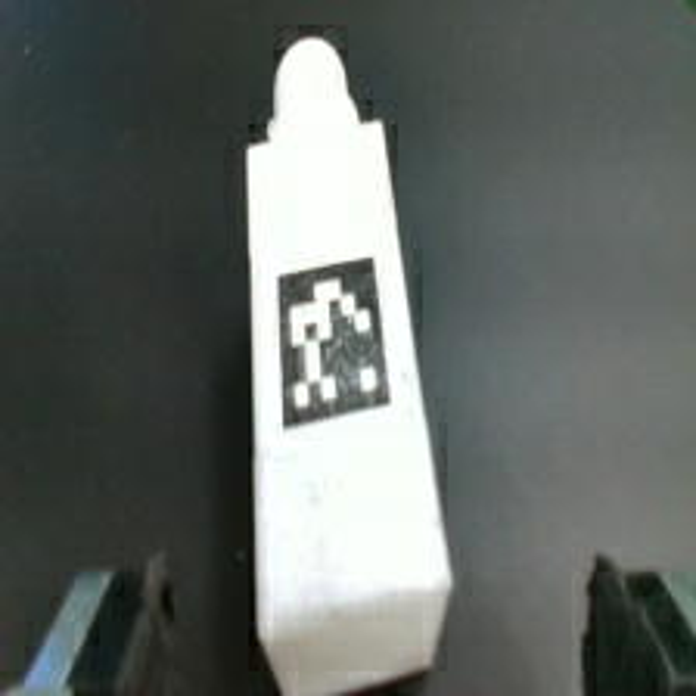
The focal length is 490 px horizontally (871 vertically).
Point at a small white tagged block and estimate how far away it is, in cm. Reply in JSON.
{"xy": [352, 576], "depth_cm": 7.9}
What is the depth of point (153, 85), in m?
0.162
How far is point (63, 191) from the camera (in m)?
0.147
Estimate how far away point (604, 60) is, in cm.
16.3
